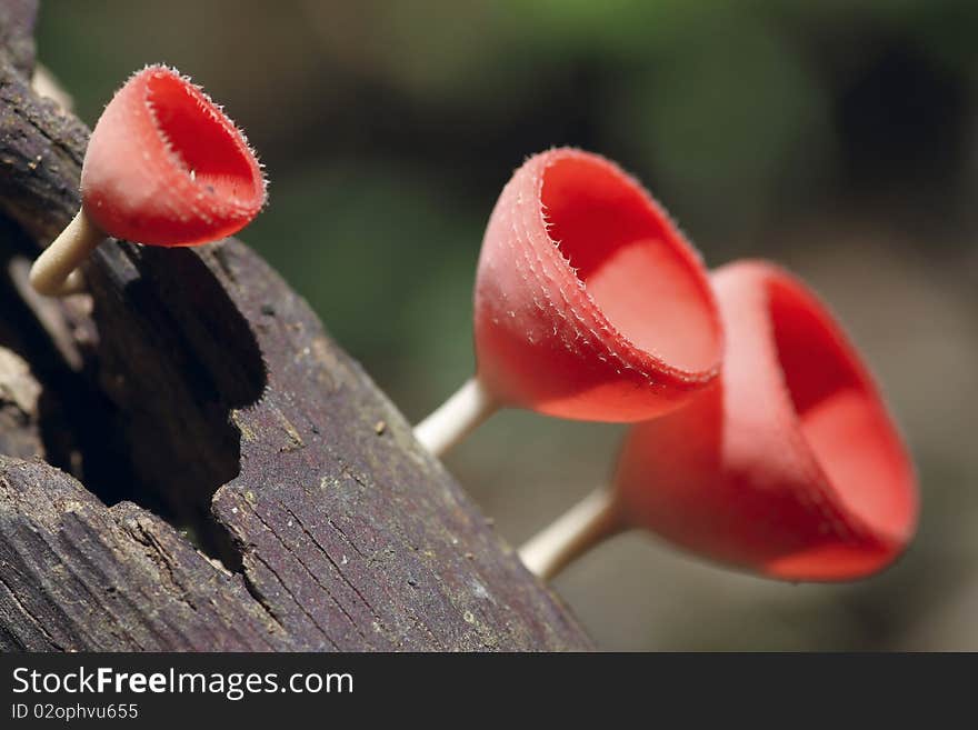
<question>The spot at pixel [113, 540] is how far from the camera (inches)? Round it. Number only.</question>
<answer>4</answer>
<question>In terms of distance to the camera, which is greater: the spot at pixel [269, 610] or the red mushroom rim at [839, 411]?</question>
<answer>red mushroom rim at [839, 411]</answer>
<question>At what distance from the camera does the mushroom stalk at [572, 535] appear (inches)? Round it. Number only.</question>
<answer>6</answer>
